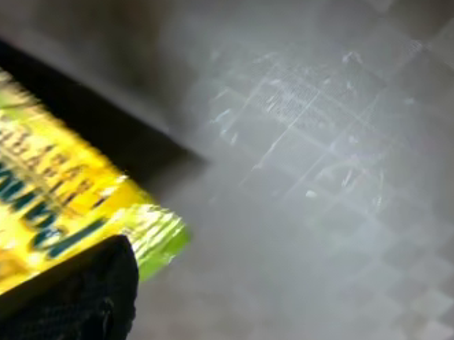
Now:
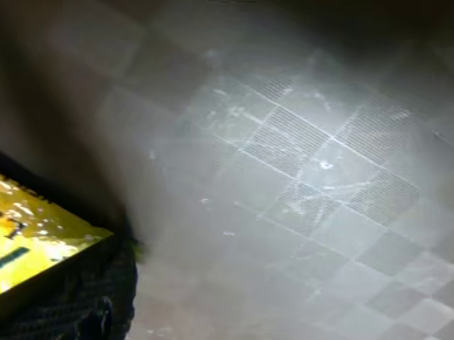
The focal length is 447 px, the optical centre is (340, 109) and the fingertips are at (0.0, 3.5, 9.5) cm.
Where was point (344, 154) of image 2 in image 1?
[367, 133]
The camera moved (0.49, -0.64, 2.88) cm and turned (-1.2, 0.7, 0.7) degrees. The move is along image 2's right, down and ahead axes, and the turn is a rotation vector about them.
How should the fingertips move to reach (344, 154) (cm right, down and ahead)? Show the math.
In image 1: (367, 133)
Lens distortion: small
Without the rotation = (367, 133) rotated by (1.2, -0.7, -0.7) degrees = (362, 123)
Shift in y = 123 − 154 = -31 px
Pixels from centre = 123 − 109 = 14 px
Depth = (focal length × move down − pixels from centre × move ahead) / shift = (447 × (-0.64) − 14 × 2.88) / (-31) = (-286.08 − 40.32) / (-31) = -326.4 / (-31) = 10.5 cm
Right of the camera = (x − centre x) × depth / focal length = (344 − 340) × 10.5 / 447 = 0.1 cm
Down from the camera = (y − centre y) × depth / focal length = (154 − 109) × 10.5 / 447 = 1.1 cm
From the fingertips = (right, down, depth) − fingertips = (0.1, 1.1, 10.5) − (0.0, 3.5, 9.5) = (0.1, -2.4, 1.0) cm
If I closed now, would that point be between the fingertips? no
